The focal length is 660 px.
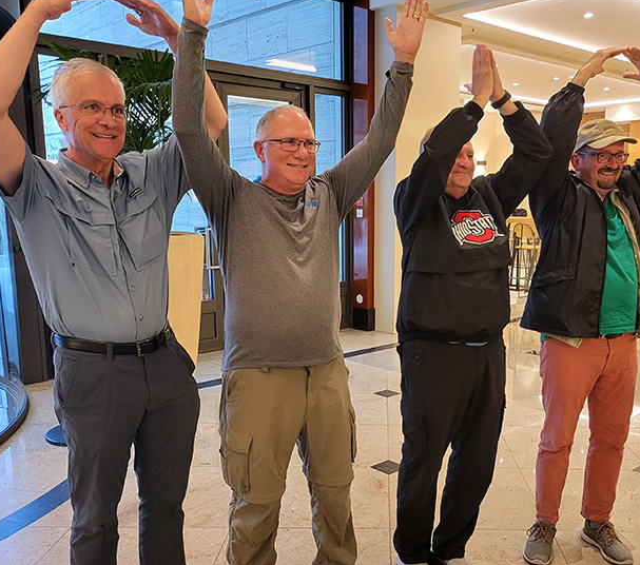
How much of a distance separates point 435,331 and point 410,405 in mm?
277

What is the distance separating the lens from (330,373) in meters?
2.05

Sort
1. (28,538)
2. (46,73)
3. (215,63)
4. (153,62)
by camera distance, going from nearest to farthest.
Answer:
(28,538) < (153,62) < (46,73) < (215,63)

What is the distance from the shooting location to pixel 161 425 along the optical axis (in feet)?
6.28

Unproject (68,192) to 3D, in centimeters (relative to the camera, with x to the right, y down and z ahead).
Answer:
(-68, -24, 180)

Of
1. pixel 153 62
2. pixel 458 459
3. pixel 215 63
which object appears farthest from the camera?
pixel 215 63

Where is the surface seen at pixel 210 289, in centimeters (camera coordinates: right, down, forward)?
(-108, 7, 652)

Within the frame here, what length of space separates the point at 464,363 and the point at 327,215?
2.19ft

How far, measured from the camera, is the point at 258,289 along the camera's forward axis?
1933mm

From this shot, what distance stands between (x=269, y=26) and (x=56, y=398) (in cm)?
555

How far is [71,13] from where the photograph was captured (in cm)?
540

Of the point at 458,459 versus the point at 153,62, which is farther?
the point at 153,62

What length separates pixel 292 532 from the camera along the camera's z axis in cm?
279

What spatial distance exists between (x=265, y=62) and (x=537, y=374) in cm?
394

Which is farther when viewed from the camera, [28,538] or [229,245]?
[28,538]

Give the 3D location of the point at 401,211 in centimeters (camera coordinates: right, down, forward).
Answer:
(28, -24, 225)

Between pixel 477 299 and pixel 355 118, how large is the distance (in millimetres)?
5316

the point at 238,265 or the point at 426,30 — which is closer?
the point at 238,265

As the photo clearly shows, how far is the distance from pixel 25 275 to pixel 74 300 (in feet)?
12.1

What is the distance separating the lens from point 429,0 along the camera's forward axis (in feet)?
21.1

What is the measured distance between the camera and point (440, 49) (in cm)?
703

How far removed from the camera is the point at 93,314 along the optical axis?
1.79 metres

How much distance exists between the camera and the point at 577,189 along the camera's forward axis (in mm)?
2476
